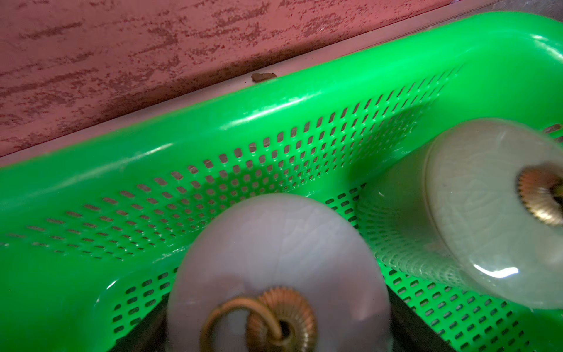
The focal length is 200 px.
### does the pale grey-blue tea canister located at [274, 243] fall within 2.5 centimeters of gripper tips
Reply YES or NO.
NO.

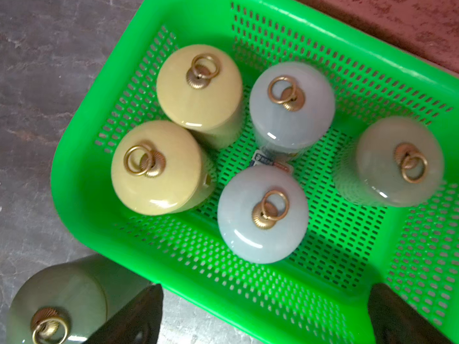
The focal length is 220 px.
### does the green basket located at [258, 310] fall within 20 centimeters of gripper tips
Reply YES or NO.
YES.

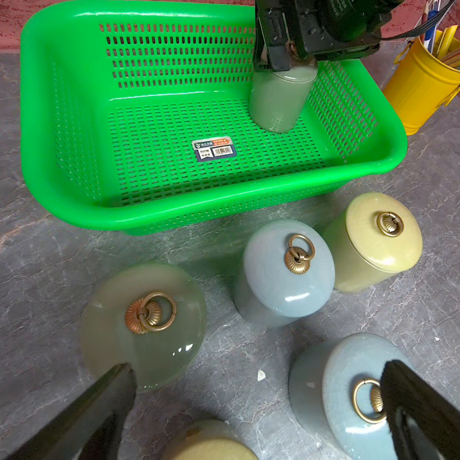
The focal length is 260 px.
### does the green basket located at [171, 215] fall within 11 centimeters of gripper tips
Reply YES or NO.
NO.

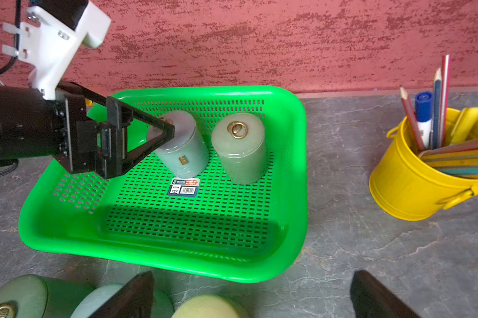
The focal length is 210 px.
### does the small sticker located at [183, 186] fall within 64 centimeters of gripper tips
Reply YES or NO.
YES.

